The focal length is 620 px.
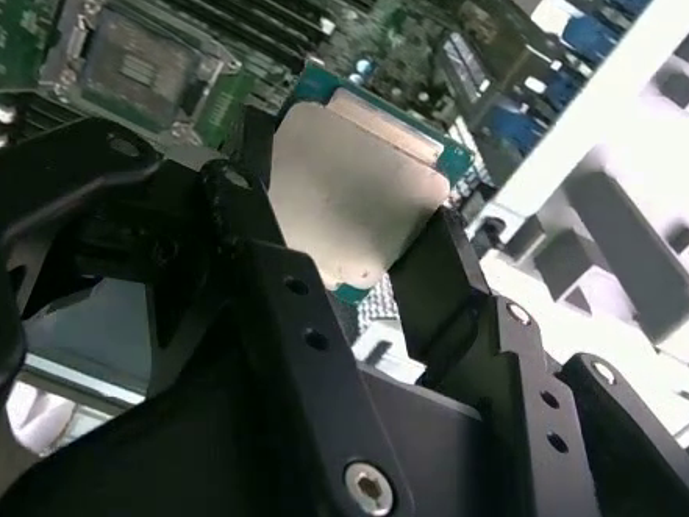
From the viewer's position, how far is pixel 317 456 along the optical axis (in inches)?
2.47

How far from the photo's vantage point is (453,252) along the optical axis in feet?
0.450

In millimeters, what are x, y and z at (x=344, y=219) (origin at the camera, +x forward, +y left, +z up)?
(147, 0, 9)

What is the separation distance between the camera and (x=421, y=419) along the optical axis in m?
0.087

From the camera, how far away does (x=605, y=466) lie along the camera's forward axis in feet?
0.349

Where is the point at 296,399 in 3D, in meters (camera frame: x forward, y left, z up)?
(0.068, 0.005, -0.015)

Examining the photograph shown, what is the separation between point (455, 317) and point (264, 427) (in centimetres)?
6.7

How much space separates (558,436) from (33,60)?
0.357 metres

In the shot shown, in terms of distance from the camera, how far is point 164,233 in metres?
0.102

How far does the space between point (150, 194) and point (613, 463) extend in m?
0.088

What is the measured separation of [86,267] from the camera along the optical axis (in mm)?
98

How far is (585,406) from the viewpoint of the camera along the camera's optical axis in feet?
0.367

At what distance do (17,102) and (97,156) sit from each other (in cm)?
30.5

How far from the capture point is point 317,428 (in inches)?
2.58

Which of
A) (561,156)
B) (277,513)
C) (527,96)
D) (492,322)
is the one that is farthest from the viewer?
(527,96)

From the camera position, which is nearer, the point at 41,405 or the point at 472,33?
the point at 472,33

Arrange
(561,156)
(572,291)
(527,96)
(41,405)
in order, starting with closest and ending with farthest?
(561,156), (527,96), (572,291), (41,405)

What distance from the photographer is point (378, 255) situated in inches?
6.05

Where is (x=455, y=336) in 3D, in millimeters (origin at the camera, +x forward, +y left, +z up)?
(127, -22, -16)

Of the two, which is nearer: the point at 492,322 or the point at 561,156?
the point at 492,322

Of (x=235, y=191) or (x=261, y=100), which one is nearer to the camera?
(x=235, y=191)

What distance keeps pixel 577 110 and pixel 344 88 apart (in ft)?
0.364

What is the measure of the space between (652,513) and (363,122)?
0.290ft
